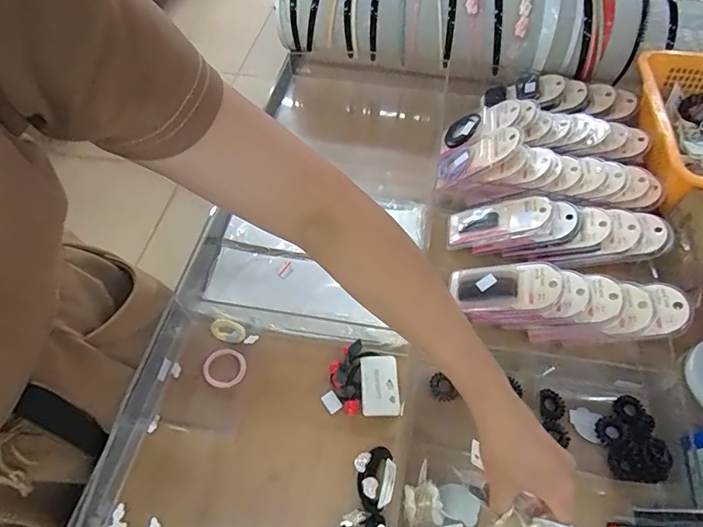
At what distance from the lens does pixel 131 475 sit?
49.1 centimetres

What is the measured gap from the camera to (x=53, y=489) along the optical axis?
0.471 meters

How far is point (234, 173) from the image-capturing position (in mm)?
292

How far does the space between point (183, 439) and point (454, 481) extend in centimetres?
30.0

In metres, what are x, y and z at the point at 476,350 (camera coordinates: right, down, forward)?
(0.099, 0.069, 0.348)

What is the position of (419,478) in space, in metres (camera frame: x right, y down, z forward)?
(0.070, 0.221, 0.458)

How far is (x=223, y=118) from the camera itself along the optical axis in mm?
274

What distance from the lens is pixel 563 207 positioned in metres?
0.574

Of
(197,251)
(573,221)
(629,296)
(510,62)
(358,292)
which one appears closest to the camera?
(358,292)

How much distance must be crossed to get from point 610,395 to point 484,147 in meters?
0.361

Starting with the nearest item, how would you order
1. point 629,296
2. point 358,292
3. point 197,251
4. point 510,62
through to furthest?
point 358,292 → point 629,296 → point 197,251 → point 510,62

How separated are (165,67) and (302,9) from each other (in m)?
0.643

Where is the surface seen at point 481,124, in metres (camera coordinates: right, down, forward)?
(0.203, -0.218, 0.682)

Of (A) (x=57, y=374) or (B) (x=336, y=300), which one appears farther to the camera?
(B) (x=336, y=300)

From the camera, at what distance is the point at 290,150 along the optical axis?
0.965 feet

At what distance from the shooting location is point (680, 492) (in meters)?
0.430

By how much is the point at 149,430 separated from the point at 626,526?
50.4 cm

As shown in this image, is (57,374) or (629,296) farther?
(629,296)

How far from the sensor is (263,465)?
1.632ft

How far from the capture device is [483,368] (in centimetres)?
34.5

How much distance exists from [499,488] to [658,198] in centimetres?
47.2

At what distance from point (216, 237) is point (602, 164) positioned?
1.809 feet
